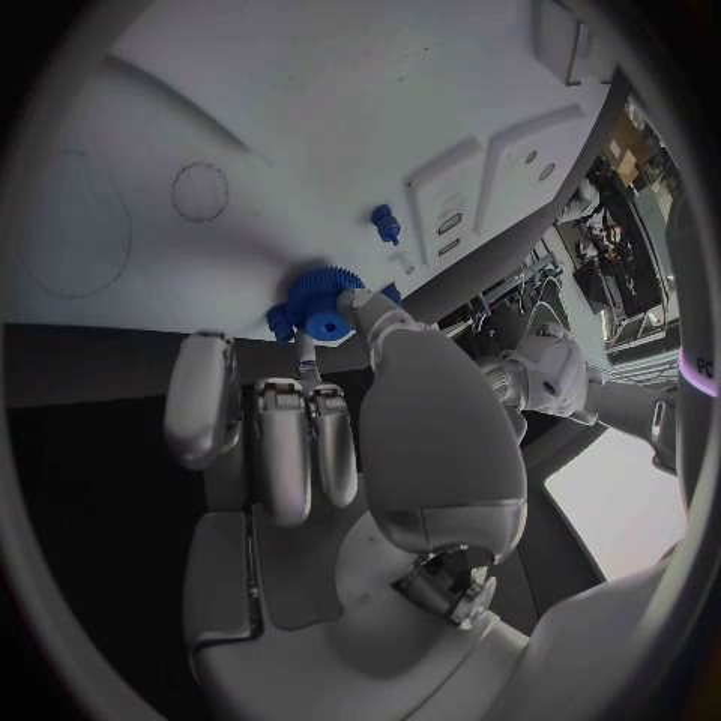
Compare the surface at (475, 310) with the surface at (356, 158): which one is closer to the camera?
surface at (356, 158)
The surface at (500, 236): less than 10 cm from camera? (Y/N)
N.
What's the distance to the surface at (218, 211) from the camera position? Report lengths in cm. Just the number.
6.5
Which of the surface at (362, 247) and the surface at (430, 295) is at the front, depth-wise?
surface at (362, 247)
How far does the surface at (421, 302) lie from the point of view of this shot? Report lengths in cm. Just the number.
34.5
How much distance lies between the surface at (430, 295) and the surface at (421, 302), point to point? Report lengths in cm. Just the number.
2.0
